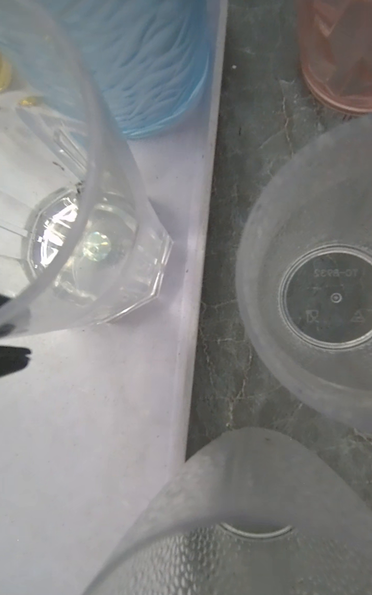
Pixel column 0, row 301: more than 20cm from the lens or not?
nope
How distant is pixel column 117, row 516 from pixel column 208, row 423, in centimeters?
roughly 6.1cm
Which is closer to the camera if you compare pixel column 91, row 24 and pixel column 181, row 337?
pixel column 91, row 24
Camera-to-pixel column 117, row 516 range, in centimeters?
roughly 15.8cm
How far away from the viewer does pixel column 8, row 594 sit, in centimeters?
roughly 16.5cm
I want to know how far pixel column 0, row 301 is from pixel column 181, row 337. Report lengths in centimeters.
roughly 8.7cm
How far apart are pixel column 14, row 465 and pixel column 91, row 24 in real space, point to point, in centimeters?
roughly 17.9cm
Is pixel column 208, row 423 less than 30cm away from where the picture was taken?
yep
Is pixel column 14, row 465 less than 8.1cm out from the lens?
nope
